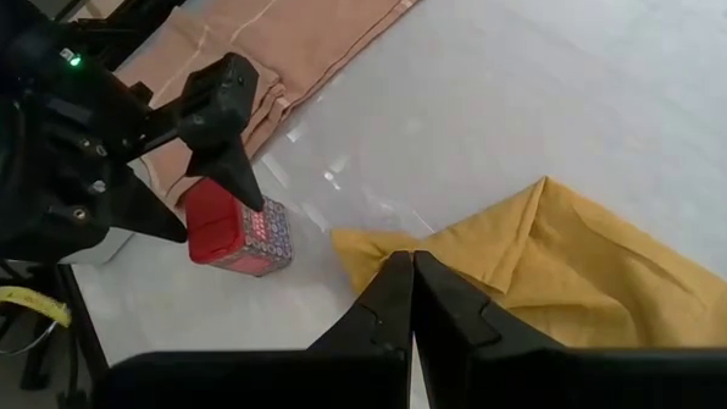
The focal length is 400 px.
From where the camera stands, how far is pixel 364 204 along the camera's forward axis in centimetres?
36.4

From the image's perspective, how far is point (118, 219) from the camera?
27.4 centimetres

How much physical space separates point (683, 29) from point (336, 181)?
319 mm

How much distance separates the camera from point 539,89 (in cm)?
33.9

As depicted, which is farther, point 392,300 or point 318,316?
point 318,316

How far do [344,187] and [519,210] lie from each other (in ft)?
0.52

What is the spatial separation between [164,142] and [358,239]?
0.16m

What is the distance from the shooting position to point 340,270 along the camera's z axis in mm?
352

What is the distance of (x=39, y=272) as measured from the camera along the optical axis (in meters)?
0.49

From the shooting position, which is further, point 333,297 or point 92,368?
point 92,368

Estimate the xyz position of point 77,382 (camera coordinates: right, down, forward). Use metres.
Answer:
(-0.292, 0.182, 0.412)

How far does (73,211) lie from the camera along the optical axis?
0.19m

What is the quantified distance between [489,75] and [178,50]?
40.7 cm

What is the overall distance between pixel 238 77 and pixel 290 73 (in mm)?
232

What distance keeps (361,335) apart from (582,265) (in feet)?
0.86

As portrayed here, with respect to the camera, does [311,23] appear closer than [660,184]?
No

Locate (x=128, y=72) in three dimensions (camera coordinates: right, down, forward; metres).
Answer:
(-0.320, -0.180, 0.546)

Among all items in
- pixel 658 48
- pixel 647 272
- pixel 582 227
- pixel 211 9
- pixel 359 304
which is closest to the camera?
pixel 359 304

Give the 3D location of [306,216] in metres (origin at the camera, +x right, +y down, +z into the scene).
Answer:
(-0.054, 0.012, 0.382)

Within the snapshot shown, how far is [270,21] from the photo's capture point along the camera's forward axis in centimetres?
48.5

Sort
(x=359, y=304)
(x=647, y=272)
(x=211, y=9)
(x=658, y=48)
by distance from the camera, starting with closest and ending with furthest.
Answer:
(x=359, y=304) → (x=647, y=272) → (x=658, y=48) → (x=211, y=9)

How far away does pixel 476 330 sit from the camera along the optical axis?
64 millimetres

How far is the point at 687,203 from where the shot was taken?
273mm
